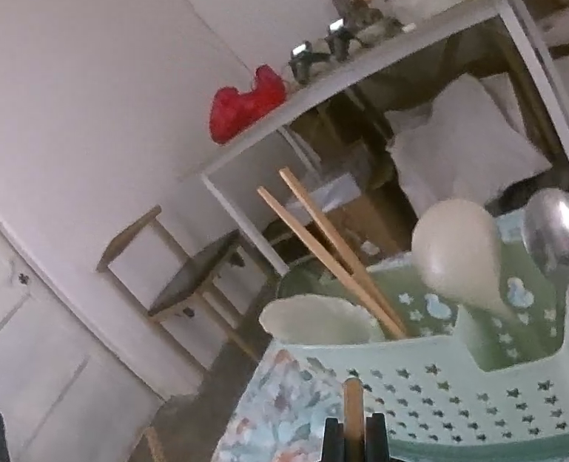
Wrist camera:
Prompt: How far does the white spoon seen at (x=460, y=257) lie from the point of view of this shot, in m?
Response: 0.24 m

Prompt: Is the metal spoon seen at (x=556, y=235) nearer the camera than point (x=276, y=387) is? Yes or no?
Response: yes

Prompt: Give the depth of the mint green utensil basket seen at (x=445, y=405) relative to the camera. Use m.
Response: 0.24 m

Prompt: Along the viewing direction, how far away is the wooden chair seen at (x=194, y=272), in m?
Response: 1.74 m

Prompt: closer one? point (x=189, y=194) / point (x=251, y=70)
Response: point (x=189, y=194)

